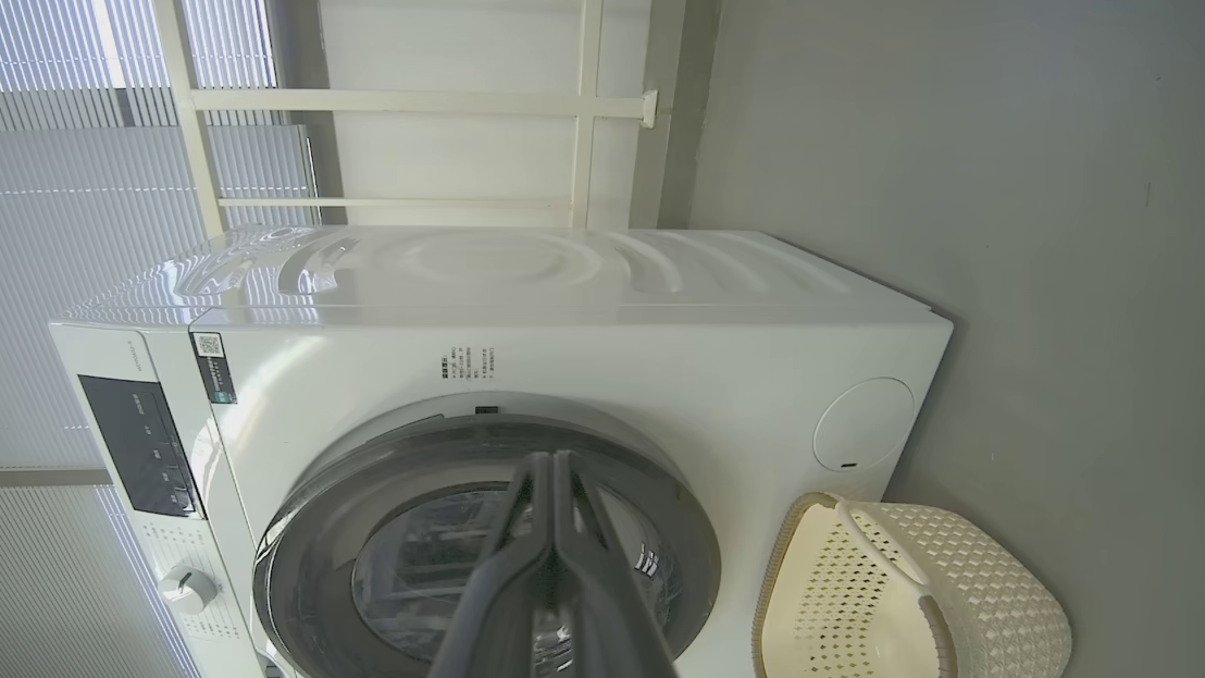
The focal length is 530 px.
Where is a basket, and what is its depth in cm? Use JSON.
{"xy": [915, 642], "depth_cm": 53.5}
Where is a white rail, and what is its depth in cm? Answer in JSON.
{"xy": [586, 107], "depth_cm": 95.1}
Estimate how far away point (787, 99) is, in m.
0.69
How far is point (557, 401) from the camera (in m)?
0.44
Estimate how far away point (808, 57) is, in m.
0.65
